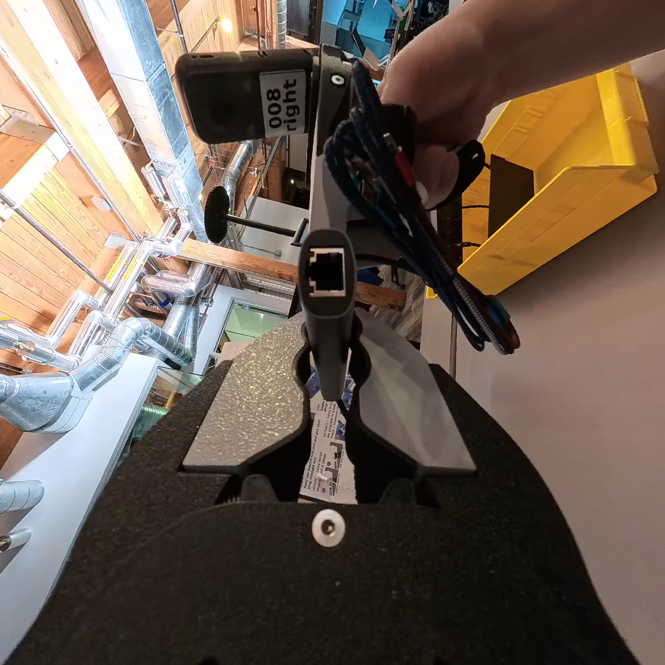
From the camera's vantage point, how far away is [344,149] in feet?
0.32

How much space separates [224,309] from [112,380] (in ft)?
6.60

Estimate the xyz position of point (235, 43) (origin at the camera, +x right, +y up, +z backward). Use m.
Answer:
(-1.571, 4.653, -4.497)

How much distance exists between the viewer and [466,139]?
0.19 meters

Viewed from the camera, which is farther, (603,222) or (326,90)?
(603,222)

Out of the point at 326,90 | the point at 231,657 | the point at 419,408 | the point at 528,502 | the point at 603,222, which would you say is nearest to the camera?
the point at 231,657

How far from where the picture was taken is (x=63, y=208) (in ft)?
8.29

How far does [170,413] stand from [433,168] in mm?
185

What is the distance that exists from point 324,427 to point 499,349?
44.3cm

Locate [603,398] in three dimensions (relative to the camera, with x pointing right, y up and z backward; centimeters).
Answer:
(26.4, -6.4, -27.1)

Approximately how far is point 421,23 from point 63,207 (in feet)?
16.69

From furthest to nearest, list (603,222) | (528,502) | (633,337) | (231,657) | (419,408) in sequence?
(603,222) > (633,337) > (419,408) > (528,502) > (231,657)

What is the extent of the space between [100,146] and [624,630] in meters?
3.21

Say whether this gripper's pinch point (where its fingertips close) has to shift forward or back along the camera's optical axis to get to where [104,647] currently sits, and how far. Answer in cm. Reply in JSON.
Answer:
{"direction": "back", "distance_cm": 10.7}

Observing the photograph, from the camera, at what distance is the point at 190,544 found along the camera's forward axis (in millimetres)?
47

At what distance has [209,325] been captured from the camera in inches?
166.99

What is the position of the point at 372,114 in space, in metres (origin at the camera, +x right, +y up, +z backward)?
(0.012, 0.065, -0.084)

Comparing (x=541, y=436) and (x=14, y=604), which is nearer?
(x=541, y=436)

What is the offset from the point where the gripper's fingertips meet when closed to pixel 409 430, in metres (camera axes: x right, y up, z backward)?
(0.021, -0.034, 0.072)

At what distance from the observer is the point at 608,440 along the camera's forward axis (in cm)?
25.8

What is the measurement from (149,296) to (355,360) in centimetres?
386.2

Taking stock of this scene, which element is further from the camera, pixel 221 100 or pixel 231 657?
pixel 221 100

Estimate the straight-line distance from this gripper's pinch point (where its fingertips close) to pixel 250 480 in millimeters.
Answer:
95

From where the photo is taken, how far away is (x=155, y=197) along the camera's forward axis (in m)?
2.91

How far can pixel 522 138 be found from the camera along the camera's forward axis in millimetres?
417

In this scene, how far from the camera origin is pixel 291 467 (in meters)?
0.07

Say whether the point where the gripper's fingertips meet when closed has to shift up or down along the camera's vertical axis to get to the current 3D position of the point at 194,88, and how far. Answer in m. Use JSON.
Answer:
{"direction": "up", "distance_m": 0.138}
